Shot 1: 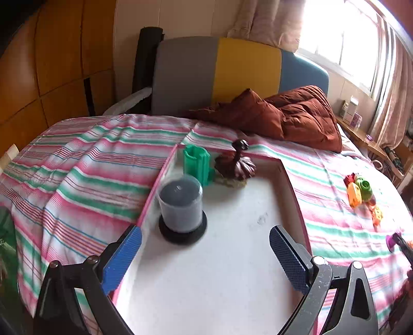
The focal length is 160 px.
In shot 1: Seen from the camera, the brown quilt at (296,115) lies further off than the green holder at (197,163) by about 19 centimeters.
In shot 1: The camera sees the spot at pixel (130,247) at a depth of 9 centimeters.
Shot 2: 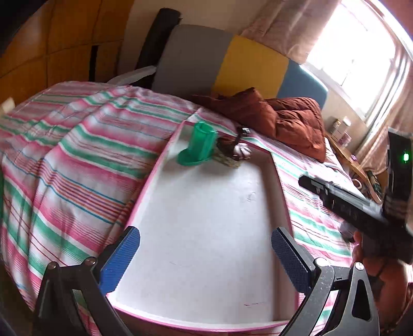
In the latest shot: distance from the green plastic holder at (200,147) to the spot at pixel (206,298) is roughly 20 centimeters
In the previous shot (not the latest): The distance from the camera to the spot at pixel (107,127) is 37 centimeters.
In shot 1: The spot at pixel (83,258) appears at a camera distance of 14 centimeters.
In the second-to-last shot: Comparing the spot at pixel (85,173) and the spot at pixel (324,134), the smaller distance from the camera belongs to the spot at pixel (85,173).
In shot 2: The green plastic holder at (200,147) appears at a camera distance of 24 centimeters.
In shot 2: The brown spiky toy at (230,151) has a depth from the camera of 25 centimeters.
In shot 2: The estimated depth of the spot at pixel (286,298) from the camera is 13 centimeters.
